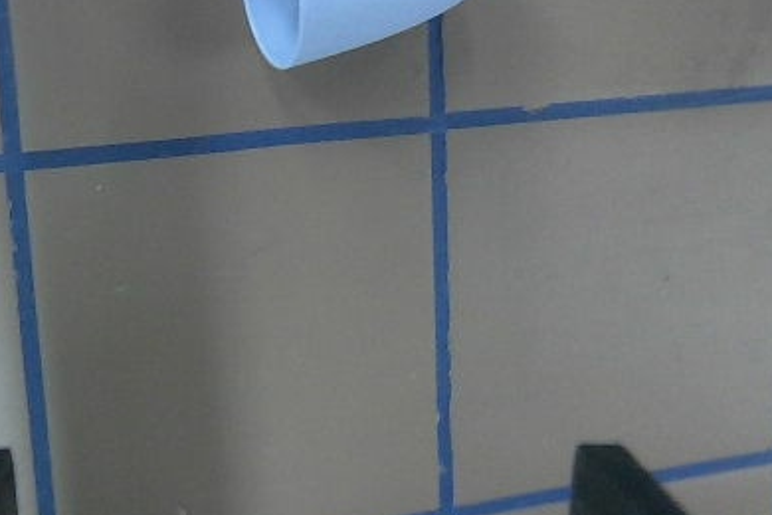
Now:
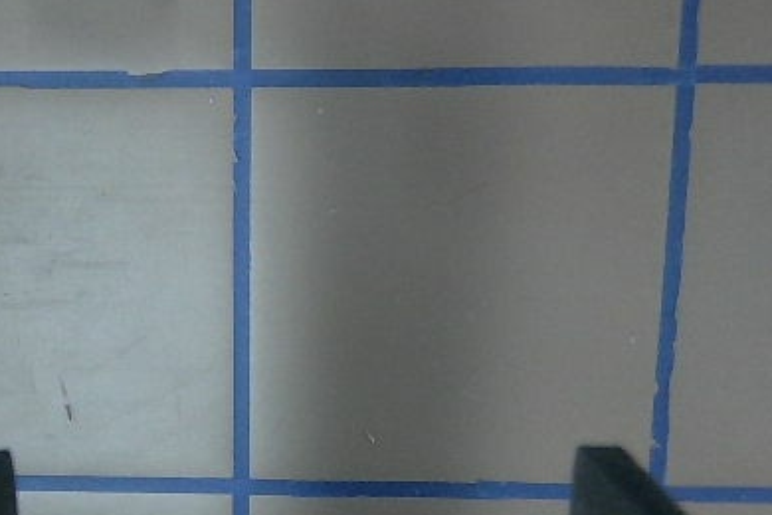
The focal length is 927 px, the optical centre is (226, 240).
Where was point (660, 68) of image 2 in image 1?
[414, 118]
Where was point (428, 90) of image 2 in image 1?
[204, 159]
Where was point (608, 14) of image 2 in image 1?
[362, 74]
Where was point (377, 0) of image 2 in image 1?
[144, 74]
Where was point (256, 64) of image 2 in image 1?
[27, 146]
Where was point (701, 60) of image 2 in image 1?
[449, 108]
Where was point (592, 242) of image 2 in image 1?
[371, 289]
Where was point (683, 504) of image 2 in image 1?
out of view
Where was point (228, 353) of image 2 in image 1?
[29, 450]
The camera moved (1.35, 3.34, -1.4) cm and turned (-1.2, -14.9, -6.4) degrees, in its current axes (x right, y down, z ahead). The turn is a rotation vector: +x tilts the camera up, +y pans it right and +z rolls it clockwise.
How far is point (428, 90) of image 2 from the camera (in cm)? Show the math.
Same point in image 1: (204, 159)
Lens distortion: small
Corrected for the turn = (204, 159) rotated by (1.2, 14.9, 6.4) degrees = (460, 148)
Shift in y = 148 - 90 = 58 px
Pixels from centre = 148 - 240 = -92 px
Depth = (focal length * move down - pixels from centre * move ahead) / shift = (927 * 3.34 - (-92) * (-1.4)) / 58 = (3096.18 - 128.8) / 58 = 2967.38 / 58 = 51.2 cm
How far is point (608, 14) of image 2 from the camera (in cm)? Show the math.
Same point in image 1: (362, 74)
Lens distortion: small
Corrected for the turn = (362, 74) rotated by (1.2, 14.9, 6.4) degrees = (646, 72)
Shift in y = 72 - 14 = 58 px
Pixels from centre = 72 - 240 = -168 px
Depth = (focal length * move down - pixels from centre * move ahead) / shift = (927 * 3.34 - (-168) * (-1.4)) / 58 = (3096.18 - 235.2) / 58 = 2860.98 / 58 = 49.3 cm
